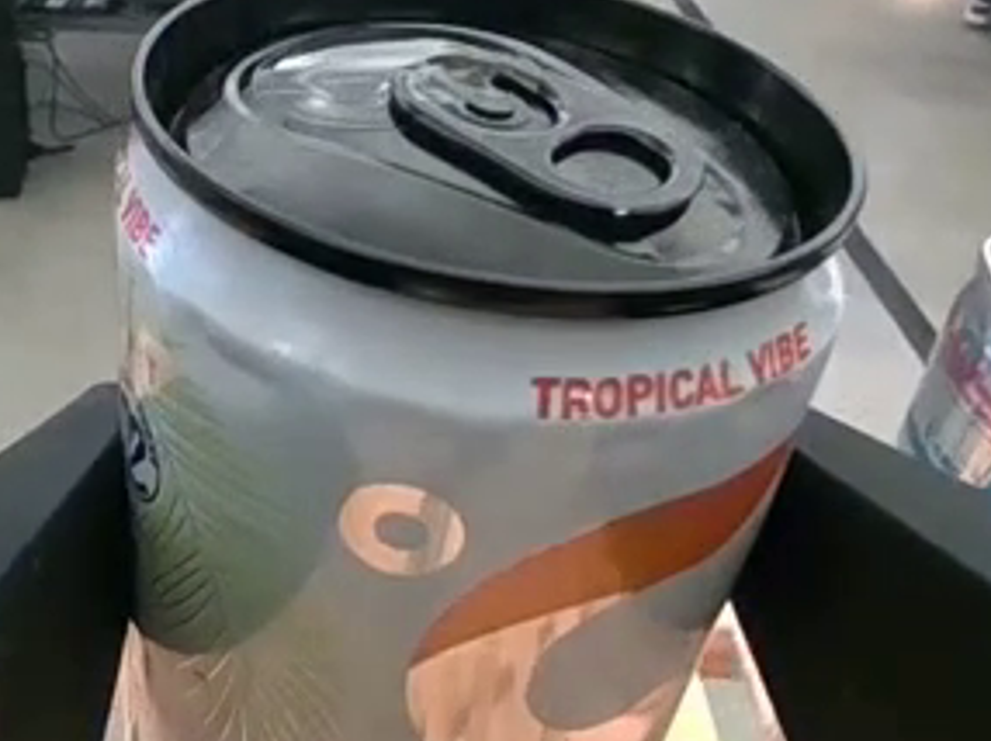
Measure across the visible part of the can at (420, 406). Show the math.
True size ≈ 5.0 cm
Opposite edges: (126, 406), (805, 406)
Apparent size = 805 − 126 = 679 px
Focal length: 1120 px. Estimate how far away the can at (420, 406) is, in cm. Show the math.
Depth = focal length × true size ÷ apparent size = 1120 × 5.0 ÷ 679 = 8.2 cm
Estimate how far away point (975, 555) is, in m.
0.069
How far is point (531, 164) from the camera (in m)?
0.082
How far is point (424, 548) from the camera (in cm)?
7.5
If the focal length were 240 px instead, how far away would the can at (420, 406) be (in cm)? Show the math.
Depth = focal length × true size ÷ apparent size = 240 × 5.0 ÷ 679 = 1.8 cm
